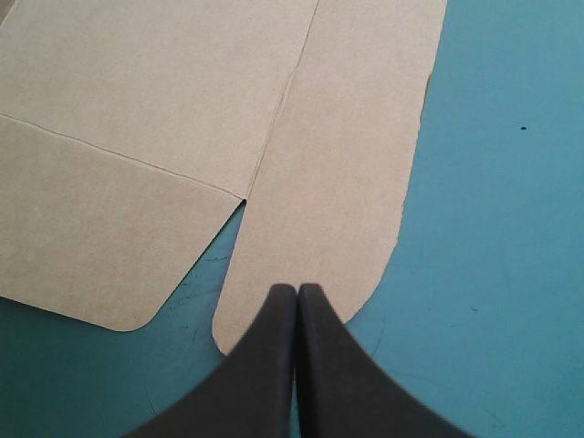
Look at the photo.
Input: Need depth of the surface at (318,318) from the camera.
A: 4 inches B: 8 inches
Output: A: 4 inches
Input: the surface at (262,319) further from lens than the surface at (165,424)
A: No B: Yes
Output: B: Yes
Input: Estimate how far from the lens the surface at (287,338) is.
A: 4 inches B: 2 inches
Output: A: 4 inches
